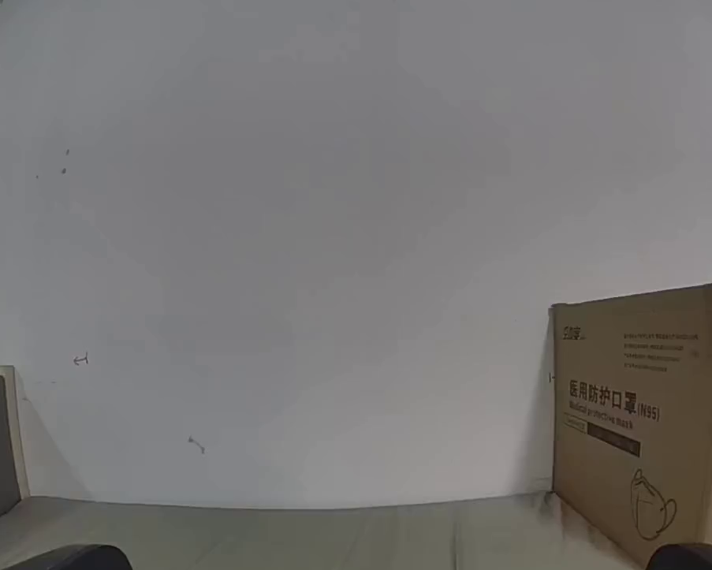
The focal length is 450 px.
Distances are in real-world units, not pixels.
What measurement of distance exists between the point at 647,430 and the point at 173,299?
1.094m

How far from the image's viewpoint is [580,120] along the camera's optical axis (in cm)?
113.7

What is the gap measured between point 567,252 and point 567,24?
76.3 centimetres

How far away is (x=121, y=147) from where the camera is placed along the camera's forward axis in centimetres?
113.3

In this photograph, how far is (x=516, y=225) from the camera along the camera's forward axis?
110.7 centimetres

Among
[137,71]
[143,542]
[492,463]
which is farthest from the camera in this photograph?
[137,71]

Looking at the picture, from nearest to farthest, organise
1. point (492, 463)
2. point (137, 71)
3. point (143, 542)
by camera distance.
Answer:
point (143, 542) → point (492, 463) → point (137, 71)

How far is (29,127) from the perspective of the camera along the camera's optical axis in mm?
1146

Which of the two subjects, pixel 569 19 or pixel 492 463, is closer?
pixel 492 463

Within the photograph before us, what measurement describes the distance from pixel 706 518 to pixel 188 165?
1.340m

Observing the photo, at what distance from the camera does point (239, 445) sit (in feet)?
3.423

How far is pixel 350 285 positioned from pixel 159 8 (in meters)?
1.091

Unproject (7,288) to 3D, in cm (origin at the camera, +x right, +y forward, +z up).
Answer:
(-104.4, 108.8, 2.2)

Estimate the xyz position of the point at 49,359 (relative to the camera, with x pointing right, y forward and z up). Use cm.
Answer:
(-86.8, 106.6, -18.1)

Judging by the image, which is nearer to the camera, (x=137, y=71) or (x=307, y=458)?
(x=307, y=458)

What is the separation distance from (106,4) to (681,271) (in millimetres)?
2011

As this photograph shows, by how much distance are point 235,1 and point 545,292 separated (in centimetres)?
124.4

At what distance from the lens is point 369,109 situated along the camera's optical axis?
1140mm

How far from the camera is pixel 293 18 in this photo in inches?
46.26

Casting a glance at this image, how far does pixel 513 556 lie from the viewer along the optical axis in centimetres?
69.1

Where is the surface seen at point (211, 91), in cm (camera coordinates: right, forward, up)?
(-40.3, 114.9, 54.6)

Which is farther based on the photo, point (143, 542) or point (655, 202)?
point (655, 202)

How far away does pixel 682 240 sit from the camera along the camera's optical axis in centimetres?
109.3
